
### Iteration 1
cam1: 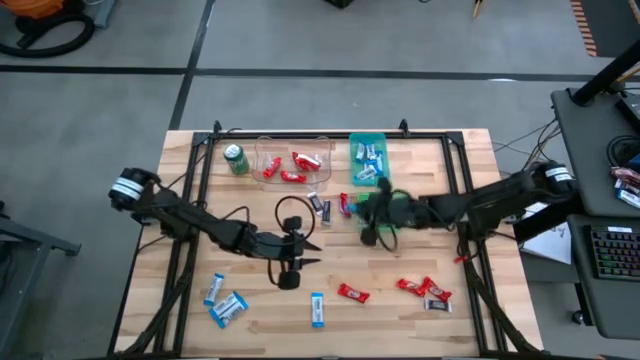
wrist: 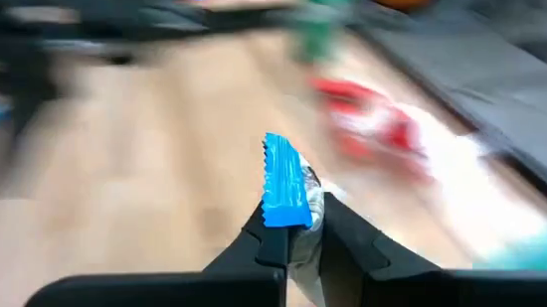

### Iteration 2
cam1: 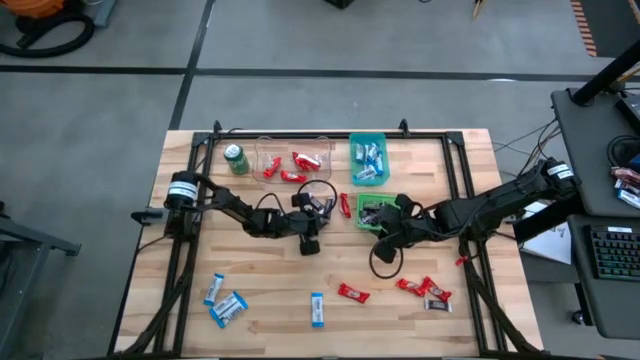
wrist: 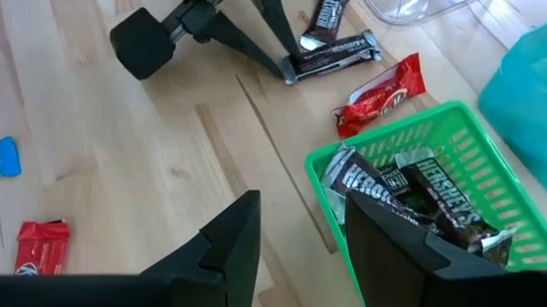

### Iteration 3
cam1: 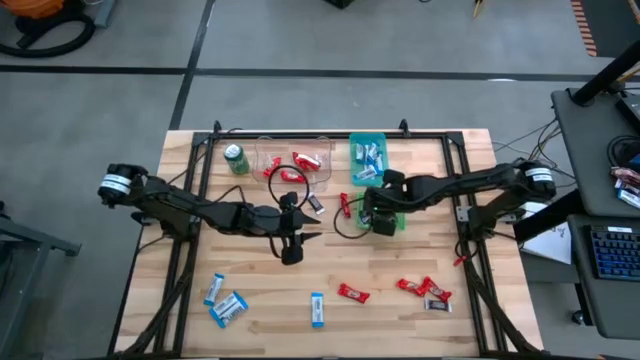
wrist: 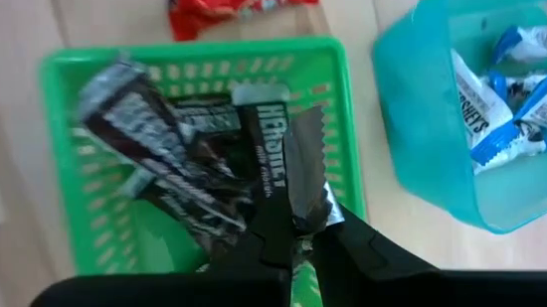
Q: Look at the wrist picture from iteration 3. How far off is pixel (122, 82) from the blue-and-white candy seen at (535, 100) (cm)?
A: 23.9 cm.
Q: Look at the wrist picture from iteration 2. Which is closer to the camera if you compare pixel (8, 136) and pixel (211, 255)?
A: Pixel (211, 255).
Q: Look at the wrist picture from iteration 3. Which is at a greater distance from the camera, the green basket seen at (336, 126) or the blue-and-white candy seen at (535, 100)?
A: The blue-and-white candy.
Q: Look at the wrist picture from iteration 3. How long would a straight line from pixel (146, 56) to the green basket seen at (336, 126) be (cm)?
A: 8.2 cm.
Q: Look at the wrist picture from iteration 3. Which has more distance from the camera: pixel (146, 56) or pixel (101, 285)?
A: Pixel (146, 56).
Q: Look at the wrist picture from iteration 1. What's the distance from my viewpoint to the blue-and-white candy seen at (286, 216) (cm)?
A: 8.4 cm.
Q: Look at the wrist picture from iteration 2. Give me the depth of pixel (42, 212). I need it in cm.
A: 24.6 cm.
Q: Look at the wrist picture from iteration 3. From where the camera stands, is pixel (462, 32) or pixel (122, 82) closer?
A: Pixel (122, 82).
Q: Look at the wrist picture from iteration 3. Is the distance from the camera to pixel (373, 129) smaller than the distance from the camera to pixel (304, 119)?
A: No.
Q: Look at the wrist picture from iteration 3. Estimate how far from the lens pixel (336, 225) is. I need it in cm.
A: 8.0 cm.
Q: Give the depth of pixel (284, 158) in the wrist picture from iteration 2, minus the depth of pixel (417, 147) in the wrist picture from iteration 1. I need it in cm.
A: -9.0 cm.
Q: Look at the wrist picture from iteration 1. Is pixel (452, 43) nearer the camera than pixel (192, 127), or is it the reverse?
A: Pixel (192, 127).
